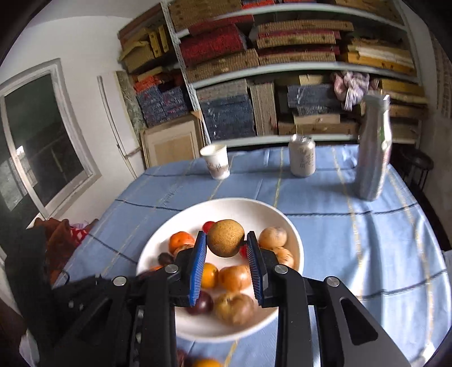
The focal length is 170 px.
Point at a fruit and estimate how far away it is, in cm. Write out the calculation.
Position in the image: (226, 235)
Edge pixels: (216, 255), (233, 220)
Span in pixels = √((233 - 216)² + (255 - 220)²) = 39 px
Physical span ≈ 2.8 cm
Distance = focal length × physical span / span in pixels = 170 × 2.8 / 39 = 12.2 cm
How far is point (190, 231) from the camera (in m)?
0.324
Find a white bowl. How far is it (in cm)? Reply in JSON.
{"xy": [254, 216], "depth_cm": 30.5}
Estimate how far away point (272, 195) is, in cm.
37.1
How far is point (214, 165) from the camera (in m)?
0.454
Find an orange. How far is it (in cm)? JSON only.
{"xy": [181, 238], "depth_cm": 26.2}
